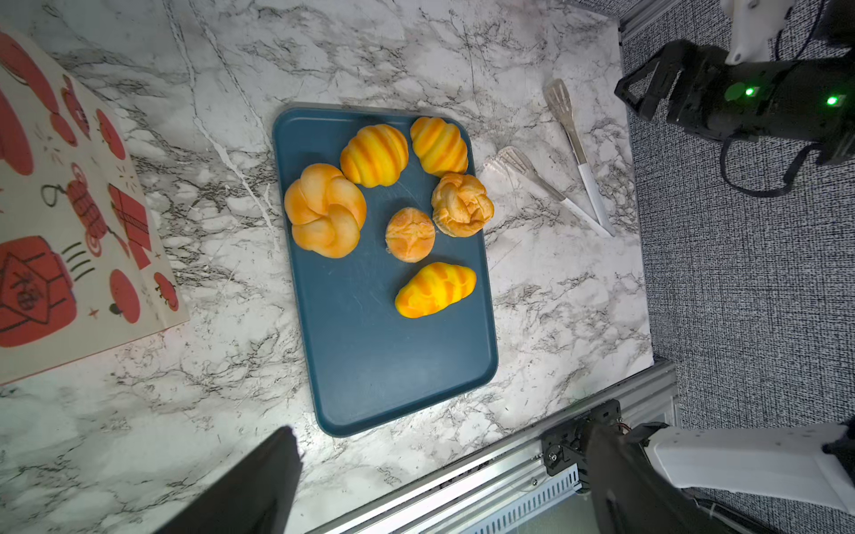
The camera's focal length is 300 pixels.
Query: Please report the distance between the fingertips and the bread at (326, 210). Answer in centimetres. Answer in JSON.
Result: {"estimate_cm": 30.0}
